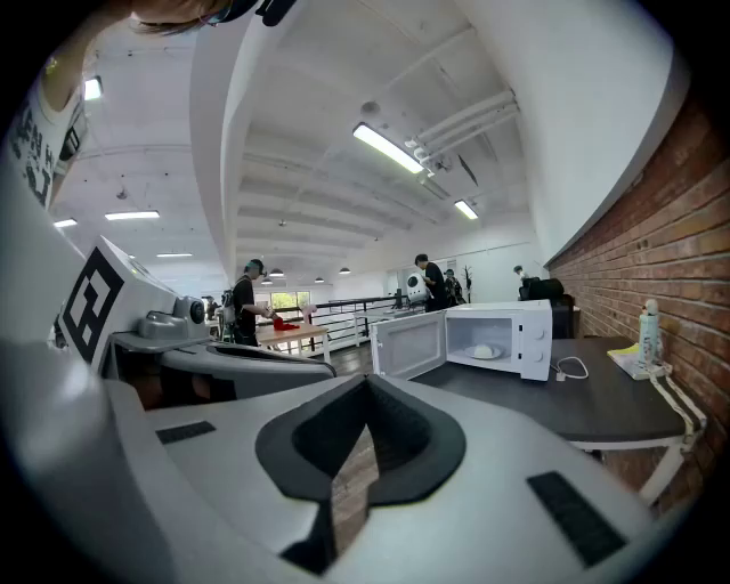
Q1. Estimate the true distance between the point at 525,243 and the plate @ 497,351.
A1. roughly 456.5 cm

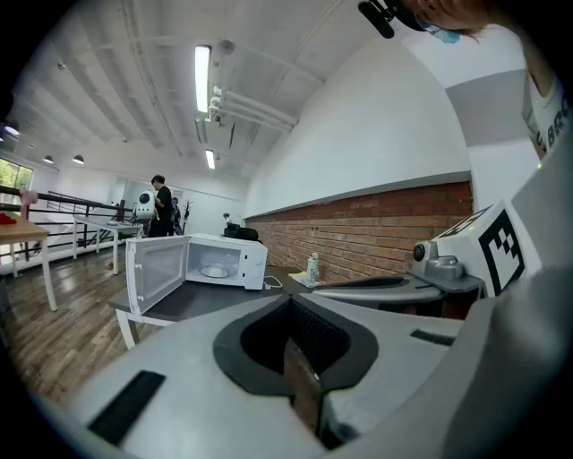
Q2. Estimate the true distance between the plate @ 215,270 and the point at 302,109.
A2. roughly 238.7 cm

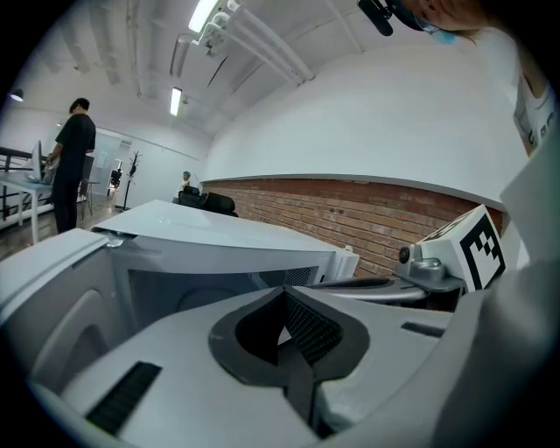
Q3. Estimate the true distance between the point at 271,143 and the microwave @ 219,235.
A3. roughly 153.5 cm

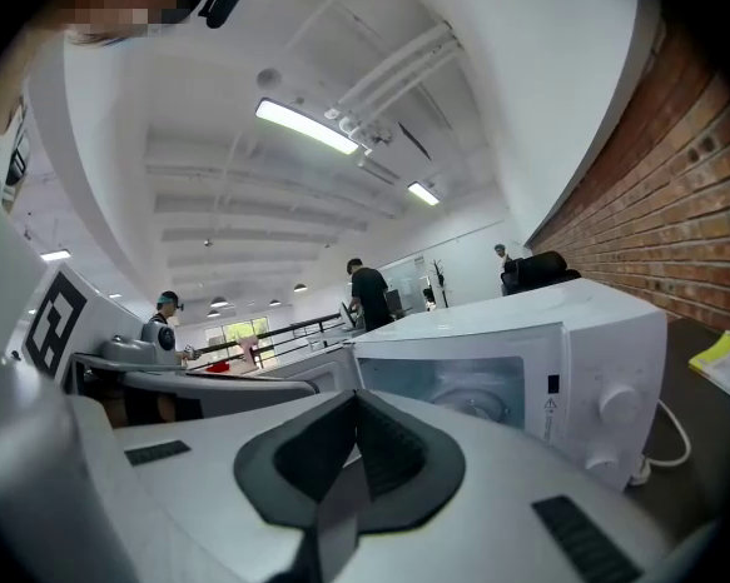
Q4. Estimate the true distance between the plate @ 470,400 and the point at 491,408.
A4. roughly 5.7 cm

